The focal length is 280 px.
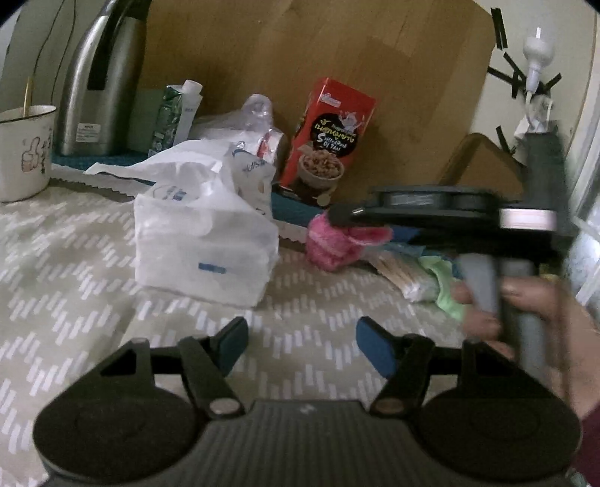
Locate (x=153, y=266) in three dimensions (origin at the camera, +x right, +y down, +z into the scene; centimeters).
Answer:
(-9.2, 0.6, 14.9)

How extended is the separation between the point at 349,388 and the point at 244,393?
0.062 m

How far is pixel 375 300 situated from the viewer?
0.791 ft

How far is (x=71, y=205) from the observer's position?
0.182 metres

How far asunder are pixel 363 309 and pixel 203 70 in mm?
441

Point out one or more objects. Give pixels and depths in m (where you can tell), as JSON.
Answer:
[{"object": "steel kettle", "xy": [105, 82], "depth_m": 0.240}, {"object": "green cloth", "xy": [446, 288]}, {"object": "white mug", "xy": [24, 149]}, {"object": "plastic bag", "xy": [206, 239], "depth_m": 0.146}, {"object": "green carton", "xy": [176, 112], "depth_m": 0.309}, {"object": "red cereal box", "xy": [330, 138], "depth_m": 0.359}]

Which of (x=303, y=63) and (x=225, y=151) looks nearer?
(x=225, y=151)

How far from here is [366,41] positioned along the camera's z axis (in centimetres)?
36.3

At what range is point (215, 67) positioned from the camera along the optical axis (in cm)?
36.9

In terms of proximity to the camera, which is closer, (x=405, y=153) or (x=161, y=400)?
(x=161, y=400)

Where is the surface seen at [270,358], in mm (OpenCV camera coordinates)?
(-21, 58, 149)

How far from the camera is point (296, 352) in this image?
16.0cm

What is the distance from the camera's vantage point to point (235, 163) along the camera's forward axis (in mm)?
197

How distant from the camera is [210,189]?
0.143m

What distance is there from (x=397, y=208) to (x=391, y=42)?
16.55 inches

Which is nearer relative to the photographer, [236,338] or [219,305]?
[236,338]

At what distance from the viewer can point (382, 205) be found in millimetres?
154

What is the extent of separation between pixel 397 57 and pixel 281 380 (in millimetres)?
511
